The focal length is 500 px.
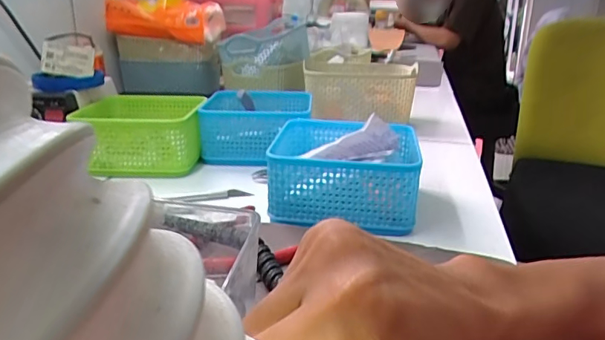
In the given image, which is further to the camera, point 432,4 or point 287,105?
point 432,4

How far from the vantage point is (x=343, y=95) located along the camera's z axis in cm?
68.8

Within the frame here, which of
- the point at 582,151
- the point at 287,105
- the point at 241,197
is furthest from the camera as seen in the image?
the point at 582,151

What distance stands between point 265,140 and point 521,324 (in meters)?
0.385

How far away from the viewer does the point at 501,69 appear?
2.178 metres

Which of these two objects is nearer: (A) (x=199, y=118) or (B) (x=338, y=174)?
(B) (x=338, y=174)

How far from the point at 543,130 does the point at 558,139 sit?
4.5 centimetres

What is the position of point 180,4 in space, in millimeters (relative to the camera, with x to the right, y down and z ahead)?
(-179, -243, 725)

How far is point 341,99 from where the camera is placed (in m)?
0.695

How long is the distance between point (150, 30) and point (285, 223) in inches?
18.90

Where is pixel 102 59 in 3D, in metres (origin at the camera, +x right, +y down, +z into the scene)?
(-0.303, -0.167, 0.751)

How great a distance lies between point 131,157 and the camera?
1.712 ft

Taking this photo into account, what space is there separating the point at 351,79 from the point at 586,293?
1.562 ft

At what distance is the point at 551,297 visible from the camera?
236mm

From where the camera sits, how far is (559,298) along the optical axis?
0.238 m

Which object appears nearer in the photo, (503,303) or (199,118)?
(503,303)

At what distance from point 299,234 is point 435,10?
1587mm

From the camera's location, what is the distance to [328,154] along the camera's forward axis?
463 millimetres

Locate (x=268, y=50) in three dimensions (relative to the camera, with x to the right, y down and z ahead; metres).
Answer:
(-0.050, -0.178, 0.735)

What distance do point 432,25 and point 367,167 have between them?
157.6cm

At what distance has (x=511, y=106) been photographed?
2.146 metres

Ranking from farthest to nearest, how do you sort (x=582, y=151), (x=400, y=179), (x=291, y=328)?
(x=582, y=151), (x=400, y=179), (x=291, y=328)

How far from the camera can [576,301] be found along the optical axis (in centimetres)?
24.5
